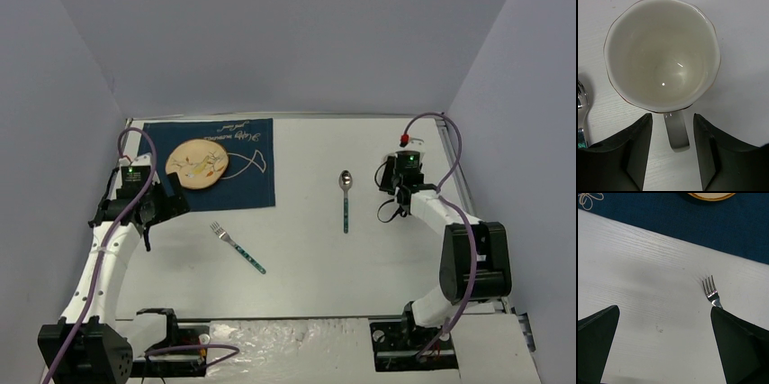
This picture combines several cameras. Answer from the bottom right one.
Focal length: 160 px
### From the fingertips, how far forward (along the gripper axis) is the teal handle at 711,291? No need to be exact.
11 cm.

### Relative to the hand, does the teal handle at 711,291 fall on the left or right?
Right.

